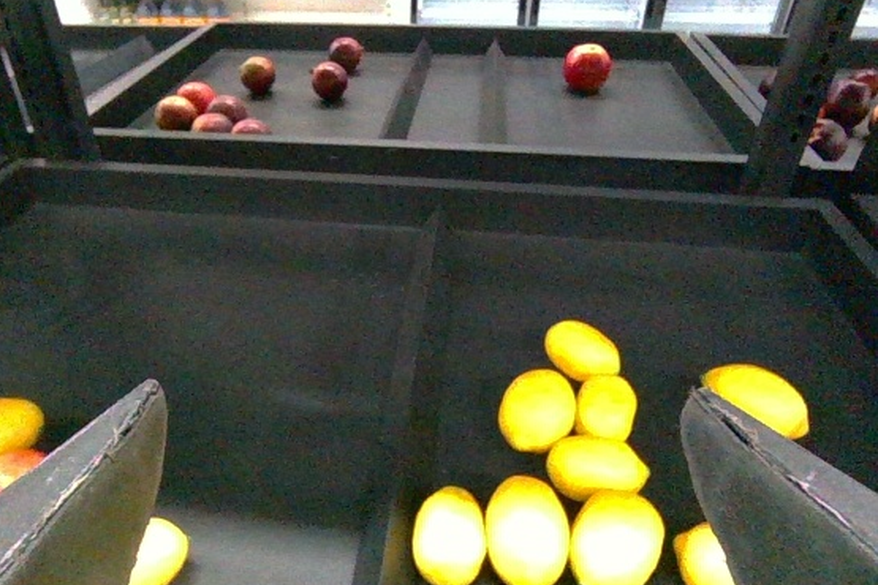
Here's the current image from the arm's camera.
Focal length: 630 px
Input: Are my finger tips less than 0.21 m off from the small yellow fruit near (446, 543)? (yes/no)
Output: no
